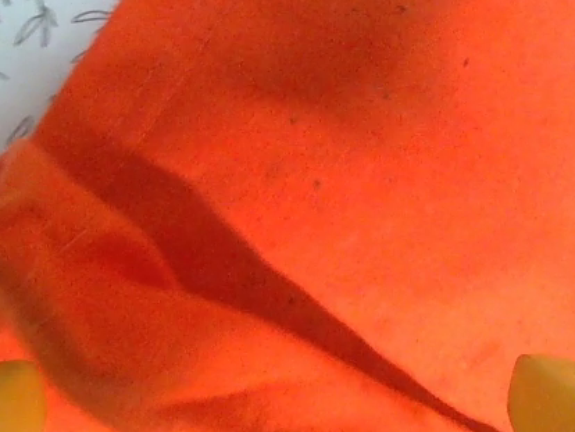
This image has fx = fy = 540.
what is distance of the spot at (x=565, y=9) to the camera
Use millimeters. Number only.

151

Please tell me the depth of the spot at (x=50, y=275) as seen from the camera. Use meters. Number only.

0.098

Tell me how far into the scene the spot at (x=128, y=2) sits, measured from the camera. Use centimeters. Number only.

11.0

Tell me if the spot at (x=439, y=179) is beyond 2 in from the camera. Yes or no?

Yes

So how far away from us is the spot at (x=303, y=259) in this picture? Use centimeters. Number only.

13.7

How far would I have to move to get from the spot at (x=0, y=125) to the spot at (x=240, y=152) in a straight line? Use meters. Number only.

0.051

